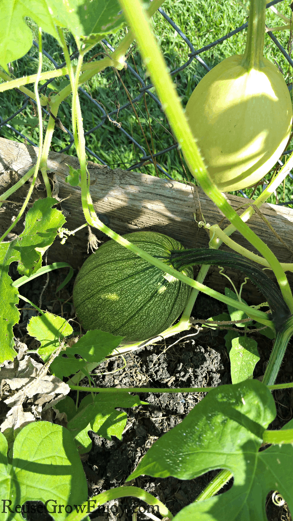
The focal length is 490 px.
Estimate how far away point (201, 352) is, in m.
0.790
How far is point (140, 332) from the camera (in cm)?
73.2
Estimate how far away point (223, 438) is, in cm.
46.3
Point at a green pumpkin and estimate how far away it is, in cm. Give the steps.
Position in the image: (130, 288)
Endpoints: (75, 309), (191, 268)
Span in the image = √((191 - 75)² + (309 - 268)²) = 123 px
Actual span ≈ 18.0 cm
Distance from the camera = focal length · actual span / span in the image = 490 · 18.0 / 123 = 71.7 cm
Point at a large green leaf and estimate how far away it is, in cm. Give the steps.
Position in the image: (37, 235)
Endpoints: (21, 274), (52, 197)
Span in the image = √((52 - 21)² + (274 - 197)²) = 83 px
Actual span ≈ 10.4 cm
Distance from the camera = focal length · actual span / span in the image = 490 · 10.4 / 83 = 61.4 cm
